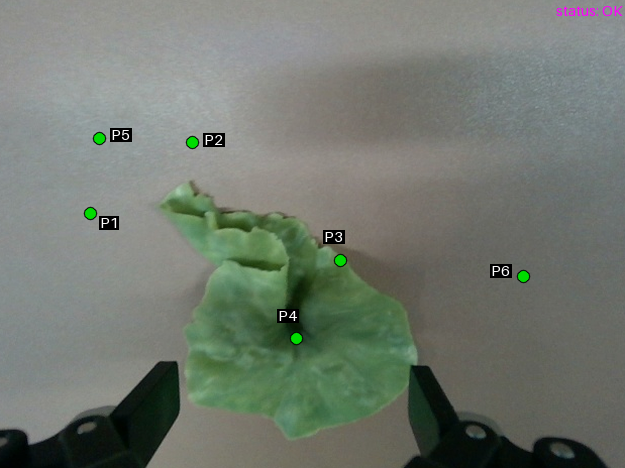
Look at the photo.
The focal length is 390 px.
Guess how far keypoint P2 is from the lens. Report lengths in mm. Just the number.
170
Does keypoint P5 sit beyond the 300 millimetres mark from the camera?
No.
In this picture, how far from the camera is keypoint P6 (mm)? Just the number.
183
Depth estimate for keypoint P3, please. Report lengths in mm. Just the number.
173
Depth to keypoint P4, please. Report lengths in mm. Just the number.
189
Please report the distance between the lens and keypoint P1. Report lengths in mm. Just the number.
180
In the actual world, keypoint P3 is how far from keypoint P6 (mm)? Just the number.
89
